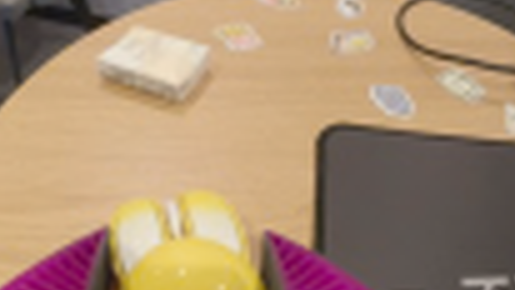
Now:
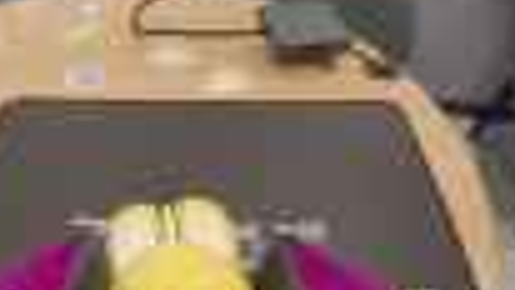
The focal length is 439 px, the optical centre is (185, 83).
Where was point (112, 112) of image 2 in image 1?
[445, 150]
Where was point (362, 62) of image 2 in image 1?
out of view
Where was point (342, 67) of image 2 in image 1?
out of view
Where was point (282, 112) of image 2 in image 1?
out of view
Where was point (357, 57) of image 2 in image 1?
out of view
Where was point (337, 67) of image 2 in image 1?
out of view
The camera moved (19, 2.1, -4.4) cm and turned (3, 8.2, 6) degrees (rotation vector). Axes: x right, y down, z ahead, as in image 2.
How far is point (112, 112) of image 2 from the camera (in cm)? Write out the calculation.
In image 1: (445, 150)
Lens distortion: too large to triangulate
Depth ≈ 31.1 cm
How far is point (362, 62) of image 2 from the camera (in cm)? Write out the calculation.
In image 1: out of view, so can't triangulate
Depth ≈ 36.8 cm
